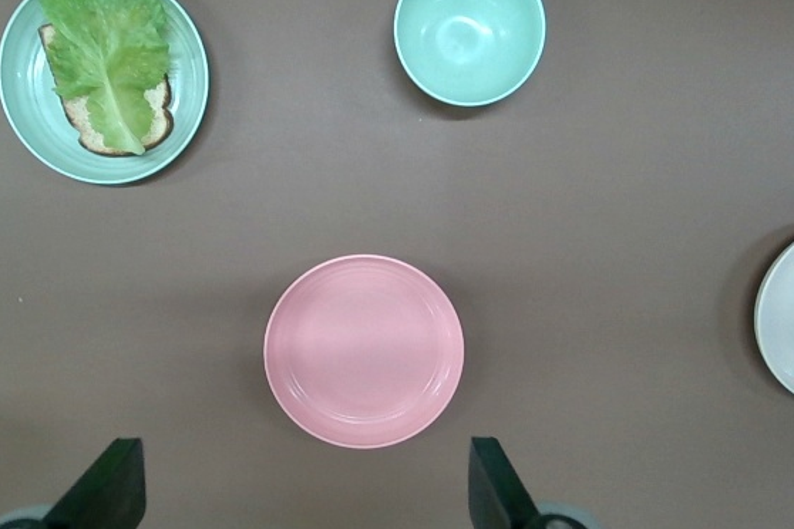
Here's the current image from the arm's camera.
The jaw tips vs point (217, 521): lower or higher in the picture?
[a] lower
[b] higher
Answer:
[b]
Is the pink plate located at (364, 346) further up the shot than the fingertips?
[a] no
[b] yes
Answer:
[b]
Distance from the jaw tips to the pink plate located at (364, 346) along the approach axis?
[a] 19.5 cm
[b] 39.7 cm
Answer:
[b]
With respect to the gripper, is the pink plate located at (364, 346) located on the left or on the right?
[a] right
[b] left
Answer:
[a]
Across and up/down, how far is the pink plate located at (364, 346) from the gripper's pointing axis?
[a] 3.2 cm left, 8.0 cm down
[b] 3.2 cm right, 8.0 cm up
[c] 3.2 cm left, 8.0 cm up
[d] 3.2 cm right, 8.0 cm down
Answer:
[d]
